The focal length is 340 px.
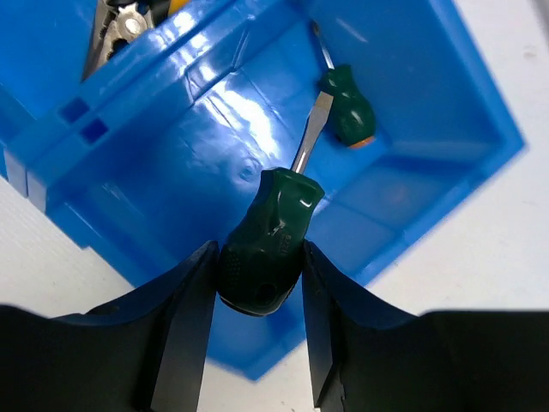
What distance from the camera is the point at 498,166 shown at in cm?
18.6

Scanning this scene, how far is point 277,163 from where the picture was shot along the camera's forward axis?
0.874 feet

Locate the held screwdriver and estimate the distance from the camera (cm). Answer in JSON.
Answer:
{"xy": [270, 233], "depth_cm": 13.4}

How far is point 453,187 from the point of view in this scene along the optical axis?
0.622 feet

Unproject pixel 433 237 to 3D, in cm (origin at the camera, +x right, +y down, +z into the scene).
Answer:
(14.8, 2.4, 31.2)

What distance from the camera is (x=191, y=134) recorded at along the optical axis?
0.818 ft

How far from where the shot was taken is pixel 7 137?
7.39 inches

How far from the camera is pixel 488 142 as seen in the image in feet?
0.618

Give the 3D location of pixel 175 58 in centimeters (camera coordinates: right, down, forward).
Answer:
(-4.1, -6.4, 13.9)

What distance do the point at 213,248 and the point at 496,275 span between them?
32.5 centimetres

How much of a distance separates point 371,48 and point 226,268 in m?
0.173

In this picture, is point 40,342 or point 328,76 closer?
point 40,342

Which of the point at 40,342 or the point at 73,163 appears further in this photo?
the point at 73,163

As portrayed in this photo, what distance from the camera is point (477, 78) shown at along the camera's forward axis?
0.170 meters

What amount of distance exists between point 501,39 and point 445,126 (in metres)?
0.145

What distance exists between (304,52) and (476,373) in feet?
0.851

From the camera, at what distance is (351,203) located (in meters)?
0.254

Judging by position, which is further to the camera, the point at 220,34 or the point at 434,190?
the point at 434,190

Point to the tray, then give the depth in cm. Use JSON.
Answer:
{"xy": [172, 129], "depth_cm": 24.4}
